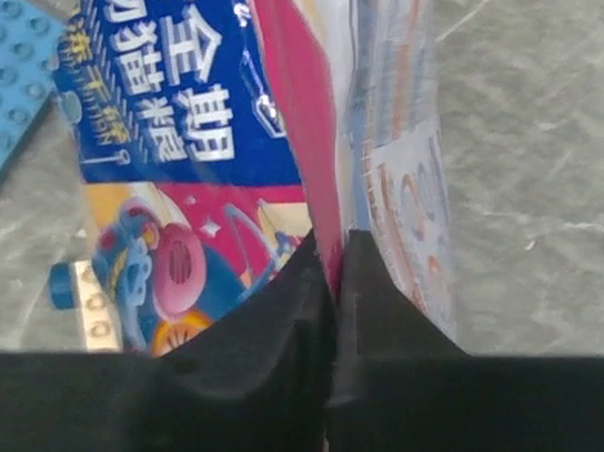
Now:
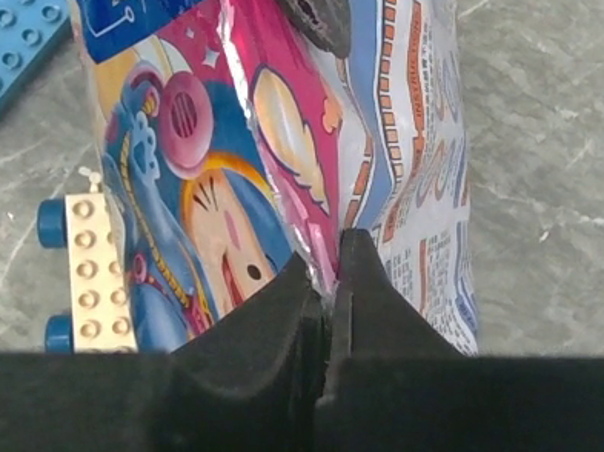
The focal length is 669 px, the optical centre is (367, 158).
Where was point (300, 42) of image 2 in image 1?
moved
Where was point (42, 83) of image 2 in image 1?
[32, 154]
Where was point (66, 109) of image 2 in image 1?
[59, 177]
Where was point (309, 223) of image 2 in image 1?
moved
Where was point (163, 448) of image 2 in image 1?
on the gripper
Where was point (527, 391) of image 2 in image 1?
on the gripper
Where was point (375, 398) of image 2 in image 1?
on the gripper
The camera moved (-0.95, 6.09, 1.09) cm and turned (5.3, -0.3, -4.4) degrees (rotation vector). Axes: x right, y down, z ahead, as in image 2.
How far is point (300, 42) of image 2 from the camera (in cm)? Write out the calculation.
In image 1: it moved, so can't triangulate
Depth ≈ 12.8 cm
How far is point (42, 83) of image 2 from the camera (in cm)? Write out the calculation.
In image 1: (32, 154)
Lens distortion: small
Without the rotation = (32, 154) rotated by (-5.3, 0.3, 4.4) degrees = (35, 190)
Shift in y = 190 - 83 = 107 px
Pixels from centre = 190 - 158 = 32 px
Depth = (focal length · move down - pixels from centre · move ahead) / shift = (669 · 6.09 - 32 · 1.09) / 107 = (4074.21 - 34.88) / 107 = 4039.33 / 107 = 37.8 cm
